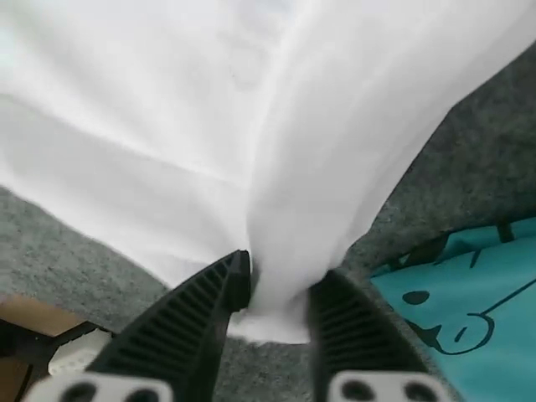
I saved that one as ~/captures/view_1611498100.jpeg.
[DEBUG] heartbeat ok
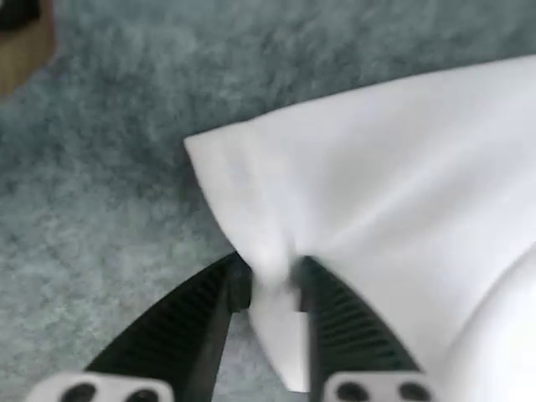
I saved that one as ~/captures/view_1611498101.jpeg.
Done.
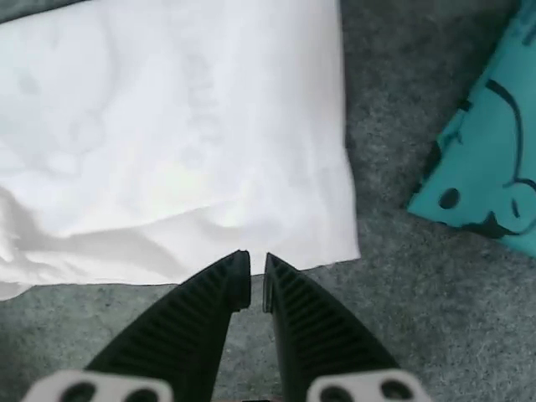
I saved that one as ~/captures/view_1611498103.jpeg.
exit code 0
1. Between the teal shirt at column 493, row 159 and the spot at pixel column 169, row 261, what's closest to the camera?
the teal shirt at column 493, row 159
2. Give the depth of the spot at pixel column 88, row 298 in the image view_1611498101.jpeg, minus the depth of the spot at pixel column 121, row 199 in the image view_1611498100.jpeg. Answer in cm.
-3 centimeters
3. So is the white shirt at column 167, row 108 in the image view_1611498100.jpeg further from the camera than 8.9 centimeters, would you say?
yes
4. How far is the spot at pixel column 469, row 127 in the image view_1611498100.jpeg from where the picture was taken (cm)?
approx. 13 centimeters
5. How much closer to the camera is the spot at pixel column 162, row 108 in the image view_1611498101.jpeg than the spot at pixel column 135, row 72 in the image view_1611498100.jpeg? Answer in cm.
4 centimeters
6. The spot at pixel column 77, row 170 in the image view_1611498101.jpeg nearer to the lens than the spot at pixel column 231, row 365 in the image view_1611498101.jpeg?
yes
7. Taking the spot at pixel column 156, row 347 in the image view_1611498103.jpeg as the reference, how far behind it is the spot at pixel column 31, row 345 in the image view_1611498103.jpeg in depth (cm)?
approx. 16 centimeters
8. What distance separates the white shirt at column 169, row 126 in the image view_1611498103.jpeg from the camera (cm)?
approx. 19 centimeters
